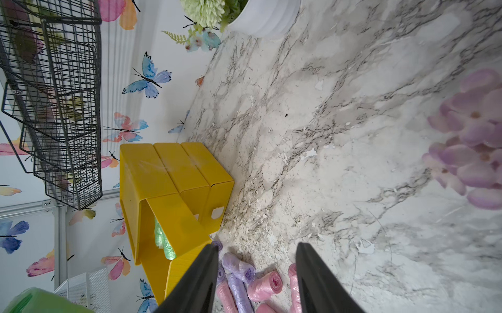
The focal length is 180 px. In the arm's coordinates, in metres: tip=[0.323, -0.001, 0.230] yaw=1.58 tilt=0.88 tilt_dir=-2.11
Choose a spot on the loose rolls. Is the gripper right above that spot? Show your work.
Loose rolls: pixel (263, 284)
Going straight down, the gripper lands at: (366, 187)
Offset right in the picture: about -0.177 m
Offset up in the picture: about -0.223 m
Picture right, in the arm's axes = (cos(yaw), sin(yaw)) = (cos(1.58), sin(1.58)) = (-0.009, 1.000)
Picture up, in the arm's axes = (-sin(yaw), cos(yaw)) = (-1.000, -0.009)
Move = offset right * picture right + offset up * picture up = -0.177 * (-0.009, 1.000) + (-0.223) * (-1.000, -0.009) = (0.225, -0.175) m
Target = tip + move = (0.323, -0.001) + (0.225, -0.175) = (0.548, -0.176) m
Distance to move = sqrt(0.225^2 + (-0.175)^2) = 0.285 m
Lined up (within 0.02 m)? 0.285 >= 0.02, so no
